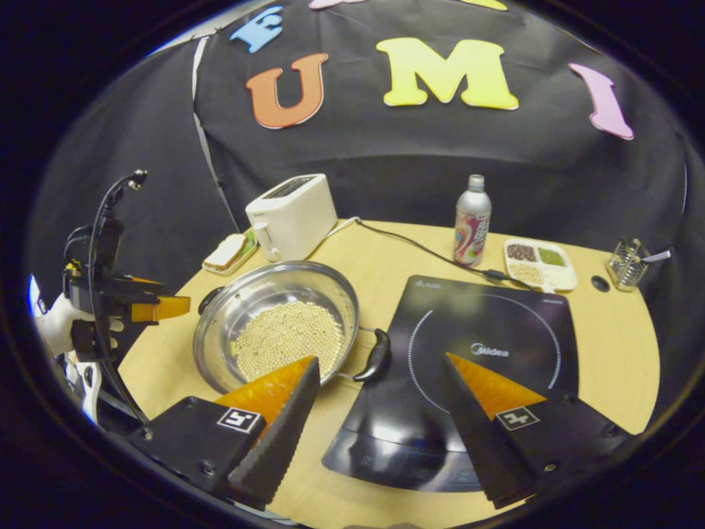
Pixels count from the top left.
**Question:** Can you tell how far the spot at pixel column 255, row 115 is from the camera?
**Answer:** 61.6 centimeters

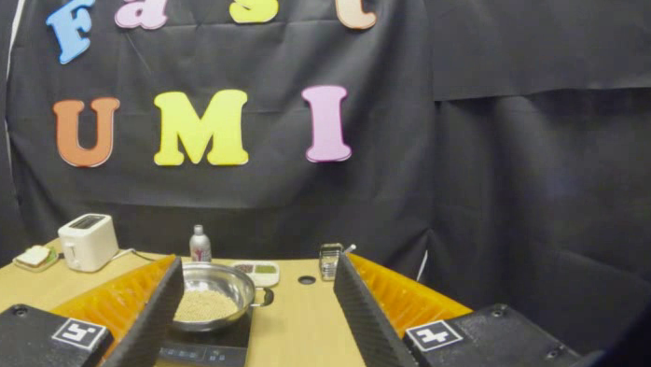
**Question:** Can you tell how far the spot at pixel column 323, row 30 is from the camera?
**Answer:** 100.2 centimeters

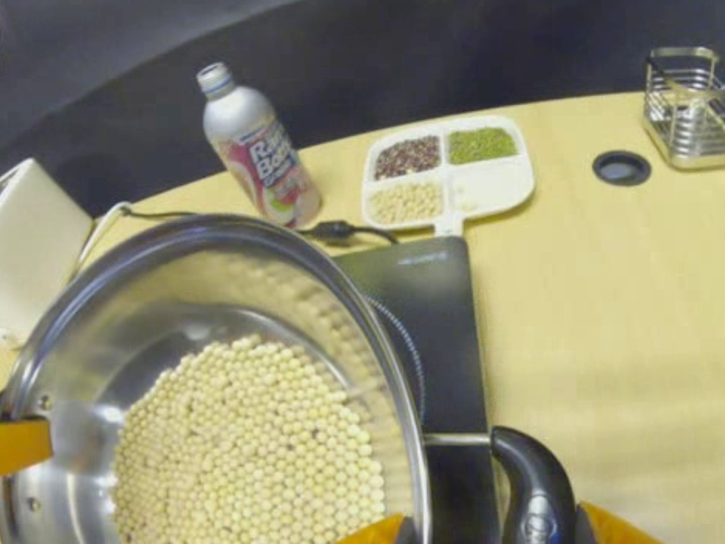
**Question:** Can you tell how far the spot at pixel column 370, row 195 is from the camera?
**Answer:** 47.3 centimeters

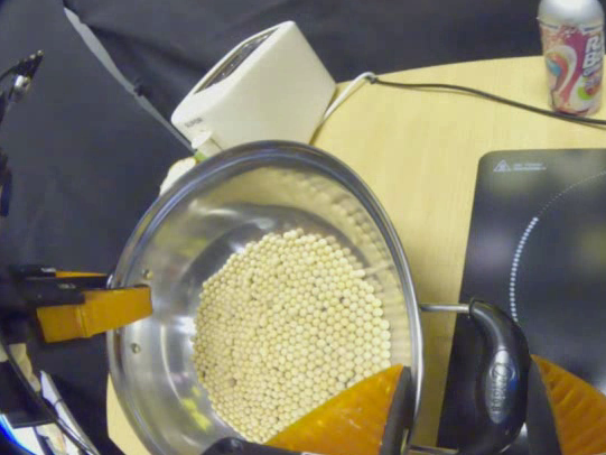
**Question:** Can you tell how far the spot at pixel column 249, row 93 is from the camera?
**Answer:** 39.6 centimeters

